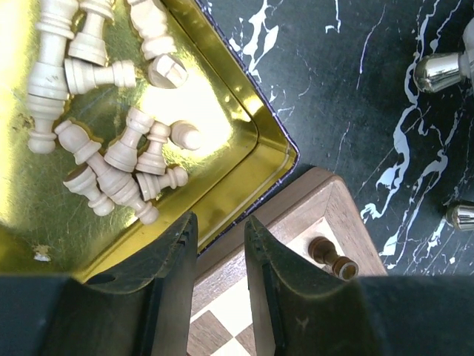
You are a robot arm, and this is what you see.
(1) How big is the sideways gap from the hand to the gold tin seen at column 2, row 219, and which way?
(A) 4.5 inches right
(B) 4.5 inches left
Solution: (B) 4.5 inches left
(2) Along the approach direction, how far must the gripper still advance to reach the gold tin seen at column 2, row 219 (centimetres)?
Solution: 1.0 centimetres
